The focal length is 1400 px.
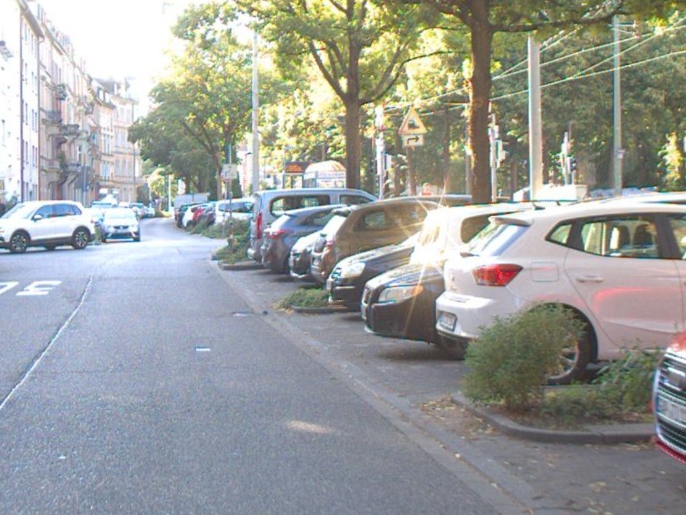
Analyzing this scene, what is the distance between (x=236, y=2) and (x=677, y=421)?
28.4 meters

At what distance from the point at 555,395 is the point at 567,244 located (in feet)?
5.28

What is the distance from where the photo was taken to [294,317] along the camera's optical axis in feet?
66.8

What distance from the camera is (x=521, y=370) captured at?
9687 mm

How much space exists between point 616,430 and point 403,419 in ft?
5.42

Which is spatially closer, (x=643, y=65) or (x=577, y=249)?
(x=577, y=249)

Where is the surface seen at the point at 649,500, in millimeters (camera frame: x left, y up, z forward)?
(-1534, -1168, 7411)

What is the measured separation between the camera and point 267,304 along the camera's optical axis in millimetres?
23587

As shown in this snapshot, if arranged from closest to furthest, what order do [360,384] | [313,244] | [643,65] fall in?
1. [360,384]
2. [313,244]
3. [643,65]

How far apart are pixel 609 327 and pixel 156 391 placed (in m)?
3.75

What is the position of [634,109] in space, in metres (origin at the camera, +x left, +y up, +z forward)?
(-13.62, 6.70, 68.20)

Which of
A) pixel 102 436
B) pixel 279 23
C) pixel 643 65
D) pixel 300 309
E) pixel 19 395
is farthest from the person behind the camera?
pixel 643 65

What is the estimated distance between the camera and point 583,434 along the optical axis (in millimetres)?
9001

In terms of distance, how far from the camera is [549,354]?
9792mm

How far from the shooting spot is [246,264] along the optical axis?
33652 millimetres

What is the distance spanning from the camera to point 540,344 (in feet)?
32.1

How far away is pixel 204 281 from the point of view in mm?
29708

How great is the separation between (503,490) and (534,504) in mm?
354

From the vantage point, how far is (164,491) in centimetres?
749

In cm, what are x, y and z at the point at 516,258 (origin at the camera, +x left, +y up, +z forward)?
(-142, 0, 1185)

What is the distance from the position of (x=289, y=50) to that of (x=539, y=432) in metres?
29.1

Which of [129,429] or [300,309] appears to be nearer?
[129,429]

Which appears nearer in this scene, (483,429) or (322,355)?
(483,429)
